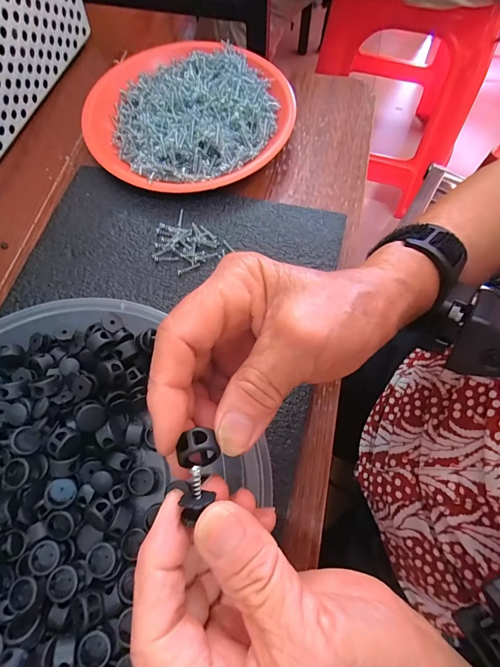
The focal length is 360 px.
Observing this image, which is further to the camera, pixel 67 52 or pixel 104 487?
pixel 67 52

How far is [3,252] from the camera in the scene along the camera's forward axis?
0.316 m

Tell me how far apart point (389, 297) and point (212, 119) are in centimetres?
26.2

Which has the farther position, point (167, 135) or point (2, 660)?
point (167, 135)

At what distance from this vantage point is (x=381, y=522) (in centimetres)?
31.2

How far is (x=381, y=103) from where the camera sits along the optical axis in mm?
1077

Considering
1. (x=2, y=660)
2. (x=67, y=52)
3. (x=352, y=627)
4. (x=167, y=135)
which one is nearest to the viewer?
(x=352, y=627)

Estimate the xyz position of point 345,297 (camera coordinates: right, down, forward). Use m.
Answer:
(0.041, -0.016, 0.155)

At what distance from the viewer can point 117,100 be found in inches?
14.14

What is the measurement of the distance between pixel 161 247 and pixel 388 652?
0.280 meters

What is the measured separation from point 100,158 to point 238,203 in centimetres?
12.9

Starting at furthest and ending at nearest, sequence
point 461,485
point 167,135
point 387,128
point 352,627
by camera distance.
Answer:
point 387,128 → point 167,135 → point 461,485 → point 352,627

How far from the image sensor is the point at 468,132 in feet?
3.462

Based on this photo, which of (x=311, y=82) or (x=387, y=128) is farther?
(x=387, y=128)

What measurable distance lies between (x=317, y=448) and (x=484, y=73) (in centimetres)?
83.9

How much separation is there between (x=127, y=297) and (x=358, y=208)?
8.68 inches

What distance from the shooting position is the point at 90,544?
21.3 centimetres

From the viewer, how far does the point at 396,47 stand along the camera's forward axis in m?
0.895

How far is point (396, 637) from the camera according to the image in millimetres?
121

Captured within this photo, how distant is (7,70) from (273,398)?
1.276 ft

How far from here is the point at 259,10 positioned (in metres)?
0.496

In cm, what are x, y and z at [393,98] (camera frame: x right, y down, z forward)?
(41.8, -68.6, 105.5)

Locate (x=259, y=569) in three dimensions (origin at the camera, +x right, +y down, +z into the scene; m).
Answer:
(0.003, 0.081, 0.124)
